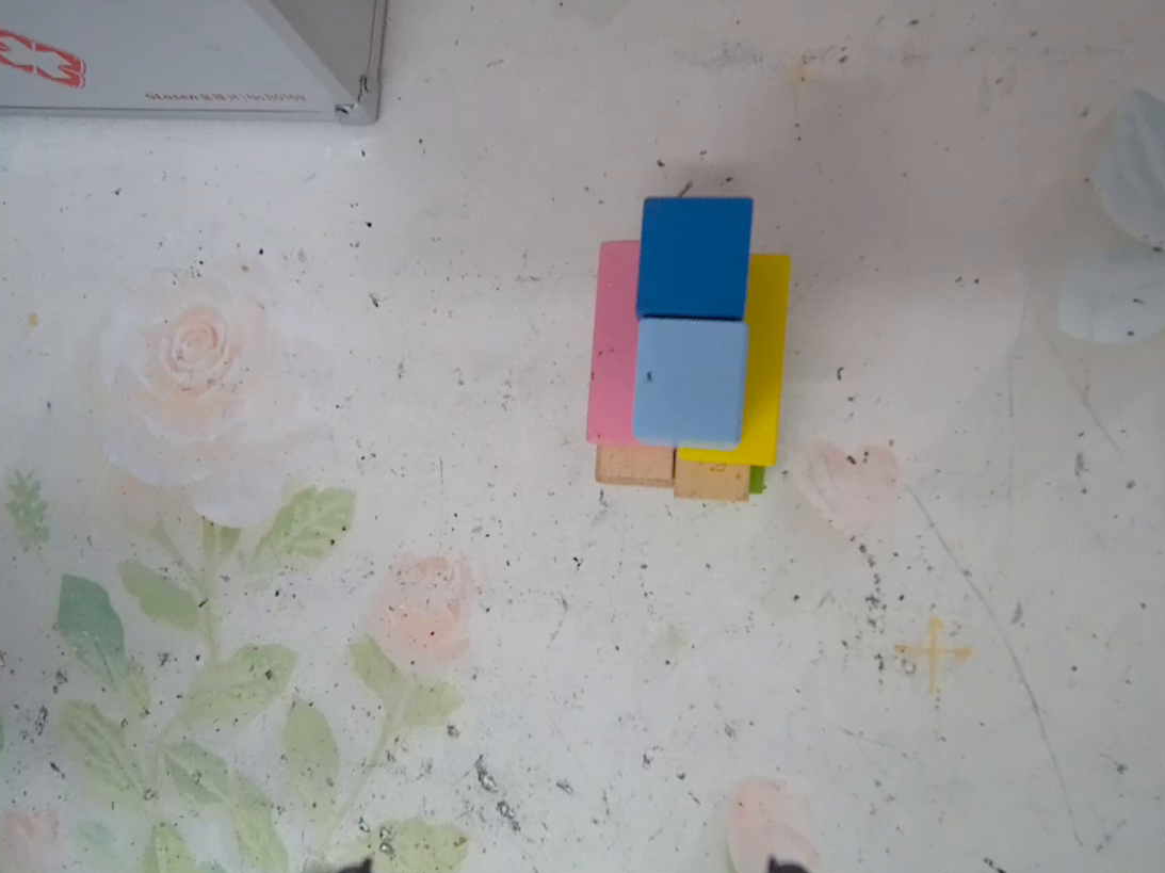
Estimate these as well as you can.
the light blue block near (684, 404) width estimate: 2.8 centimetres.
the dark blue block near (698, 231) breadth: 2.8 centimetres.
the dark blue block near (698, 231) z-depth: 19.1 centimetres.
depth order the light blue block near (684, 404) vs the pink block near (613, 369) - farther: The pink block.
